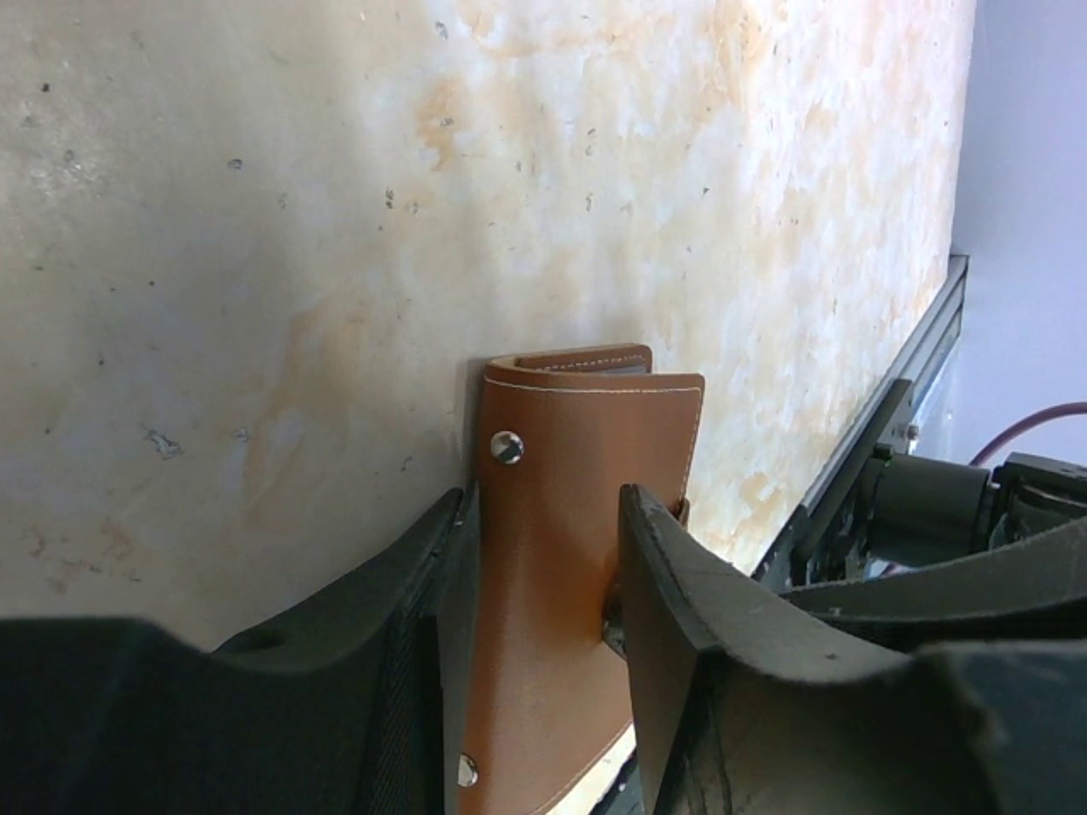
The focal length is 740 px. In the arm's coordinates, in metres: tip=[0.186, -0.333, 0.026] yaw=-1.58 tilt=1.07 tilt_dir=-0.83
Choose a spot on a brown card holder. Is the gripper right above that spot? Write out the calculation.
Brown card holder: at (588, 420)
Going straight down, the gripper lands at: (527, 498)
Gap right in the image ≈ 0.015 m
Gap up in the image ≈ 0.014 m
Image right, in the arm's axes = (cos(yaw), sin(yaw)) = (cos(-1.58), sin(-1.58)) = (-0.009, -1.000)
Image up, in the arm's axes = (-sin(yaw), cos(yaw)) = (1.000, -0.009)
Move = gap right × image right + gap up × image up = 0.015 × (-0.009, -1.000) + 0.014 × (1.000, -0.009) = (0.014, -0.015) m
New position = tip + move = (0.186, -0.333) + (0.014, -0.015) = (0.200, -0.348) m
Length of the move = √(0.014² + (-0.015)²) = 0.021 m
Lined up (within 0.02 m)? 0.021 ≥ 0.02, so no
